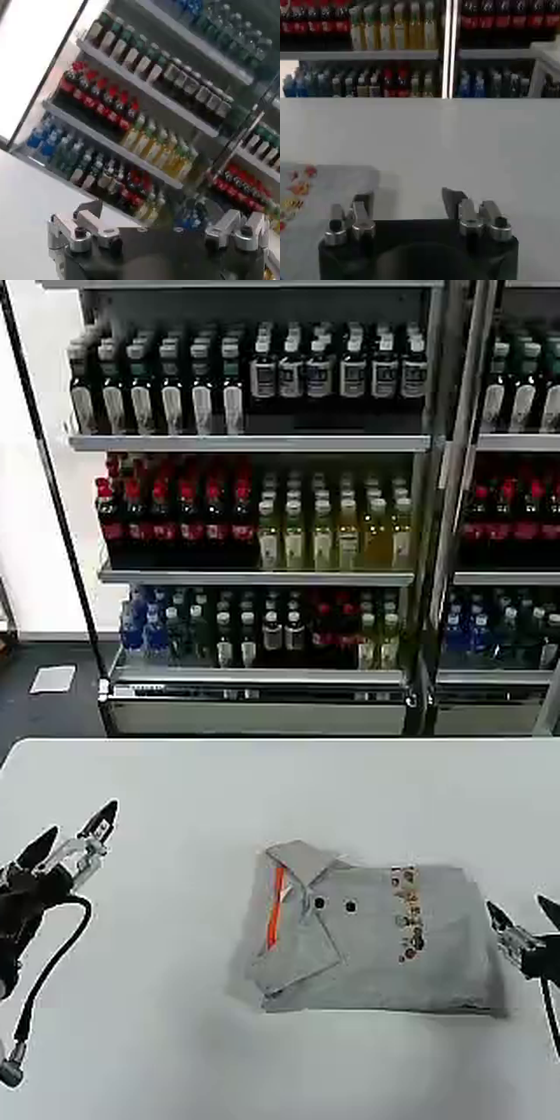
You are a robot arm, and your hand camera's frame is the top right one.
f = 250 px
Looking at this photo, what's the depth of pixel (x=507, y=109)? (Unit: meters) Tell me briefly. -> 0.51 m or so.
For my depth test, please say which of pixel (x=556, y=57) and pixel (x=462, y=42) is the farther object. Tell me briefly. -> Pixel (x=462, y=42) is farther.
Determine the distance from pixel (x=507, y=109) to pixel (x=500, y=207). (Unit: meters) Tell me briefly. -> Estimated: 0.27 m.
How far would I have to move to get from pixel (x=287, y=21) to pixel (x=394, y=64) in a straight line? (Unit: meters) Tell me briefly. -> Roughly 0.58 m in a straight line.
